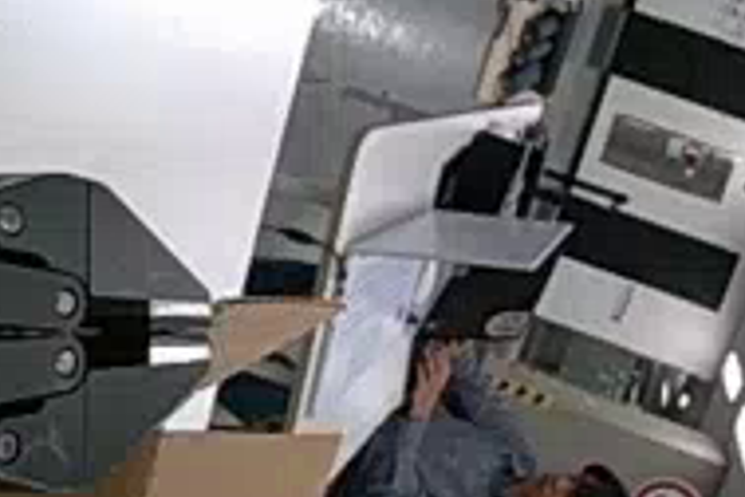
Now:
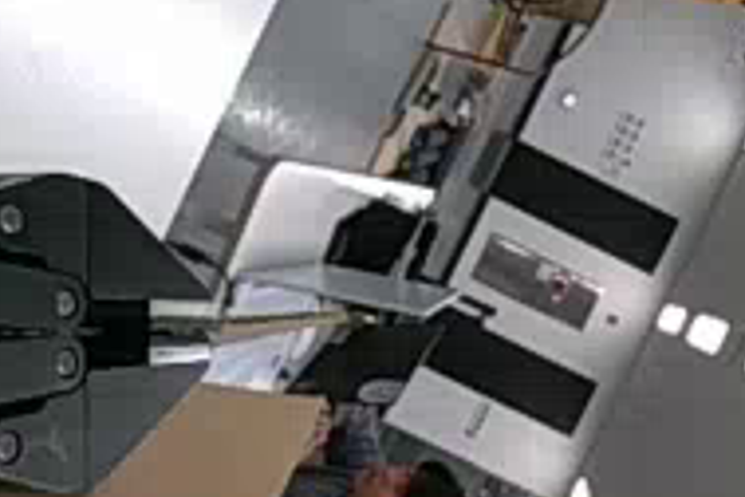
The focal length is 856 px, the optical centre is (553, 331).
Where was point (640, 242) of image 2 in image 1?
out of view
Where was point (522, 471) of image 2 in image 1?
[671, 349]
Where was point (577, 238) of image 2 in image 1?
[706, 107]
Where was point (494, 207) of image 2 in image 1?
[616, 85]
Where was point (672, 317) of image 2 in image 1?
out of view
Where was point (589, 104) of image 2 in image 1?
out of view
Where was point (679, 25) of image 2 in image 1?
out of view
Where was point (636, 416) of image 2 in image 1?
out of view
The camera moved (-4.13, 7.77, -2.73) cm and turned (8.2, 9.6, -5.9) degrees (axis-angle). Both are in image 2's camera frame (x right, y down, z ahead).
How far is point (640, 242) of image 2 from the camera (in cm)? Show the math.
Match in image 1: out of view, so can't triangulate
Depth by eye ≈ 928.8 cm
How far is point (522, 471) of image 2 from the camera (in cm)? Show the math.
Match in image 1: (671, 349)
Lens distortion: small
Corrected for the turn = (671, 349) rotated by (-8.2, -9.6, 5.9) degrees = (519, 477)
Disparity in y = 477 - 471 = 6 px, too small to triangulate
Depth by eye ≈ 959.8 cm
